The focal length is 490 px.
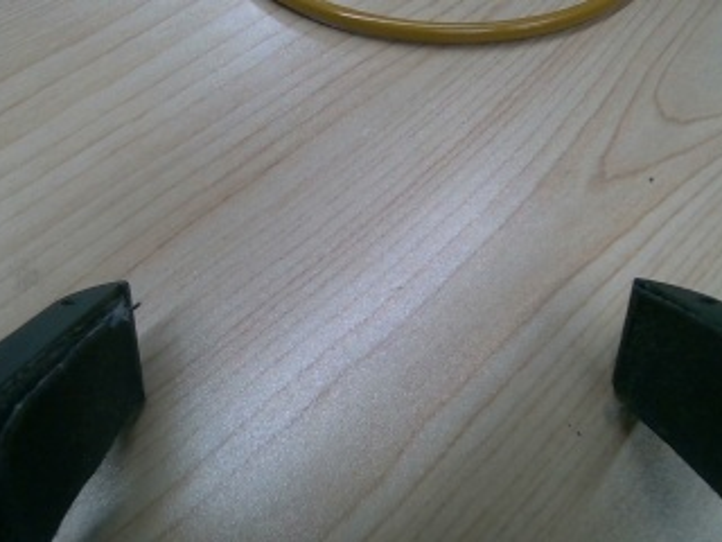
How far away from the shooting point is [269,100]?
0.415 feet

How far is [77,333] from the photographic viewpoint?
67mm

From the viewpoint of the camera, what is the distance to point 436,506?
8.9 cm

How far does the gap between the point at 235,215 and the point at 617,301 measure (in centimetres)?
8.6

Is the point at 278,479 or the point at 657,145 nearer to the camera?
the point at 278,479

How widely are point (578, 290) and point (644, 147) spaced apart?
0.149ft

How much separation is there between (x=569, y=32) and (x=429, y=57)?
42 mm

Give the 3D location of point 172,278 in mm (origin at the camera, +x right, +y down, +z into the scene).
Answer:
(-41, 2, 104)

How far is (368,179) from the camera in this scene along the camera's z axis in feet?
0.387

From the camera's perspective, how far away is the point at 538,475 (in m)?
0.093

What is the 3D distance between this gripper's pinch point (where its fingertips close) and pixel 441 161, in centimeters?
4.0

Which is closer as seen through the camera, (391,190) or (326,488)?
(326,488)

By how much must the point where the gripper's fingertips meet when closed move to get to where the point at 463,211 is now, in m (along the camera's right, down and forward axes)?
(0.022, -0.021, 0.002)

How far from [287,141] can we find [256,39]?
38 mm

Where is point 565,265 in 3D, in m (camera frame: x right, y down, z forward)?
(0.045, -0.001, 0.111)

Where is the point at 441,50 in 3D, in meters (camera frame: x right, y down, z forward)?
(0.022, -0.061, 0.137)

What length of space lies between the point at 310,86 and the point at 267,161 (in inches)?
1.04

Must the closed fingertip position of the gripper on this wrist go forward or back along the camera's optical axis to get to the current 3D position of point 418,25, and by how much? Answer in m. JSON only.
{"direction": "forward", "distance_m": 0.021}

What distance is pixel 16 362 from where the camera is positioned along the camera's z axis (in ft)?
0.188

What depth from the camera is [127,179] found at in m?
0.114

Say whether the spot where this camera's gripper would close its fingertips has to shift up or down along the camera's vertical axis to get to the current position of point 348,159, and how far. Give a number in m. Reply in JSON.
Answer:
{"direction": "up", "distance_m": 0.035}

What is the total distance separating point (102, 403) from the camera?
2.82 inches

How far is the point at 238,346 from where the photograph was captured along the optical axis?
99 mm
